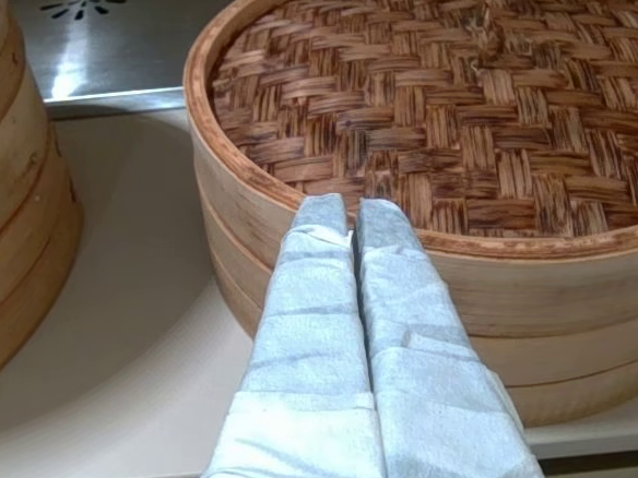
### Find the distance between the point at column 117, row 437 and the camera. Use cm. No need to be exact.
31 cm

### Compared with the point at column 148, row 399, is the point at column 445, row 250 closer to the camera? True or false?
true

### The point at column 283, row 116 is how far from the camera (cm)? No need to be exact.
30 cm

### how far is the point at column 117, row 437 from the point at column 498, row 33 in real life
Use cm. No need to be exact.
26 cm

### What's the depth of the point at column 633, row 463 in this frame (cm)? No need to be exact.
32 cm

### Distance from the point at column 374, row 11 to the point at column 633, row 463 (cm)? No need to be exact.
25 cm

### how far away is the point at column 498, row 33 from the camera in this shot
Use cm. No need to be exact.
35 cm

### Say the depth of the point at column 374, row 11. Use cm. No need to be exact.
37 cm

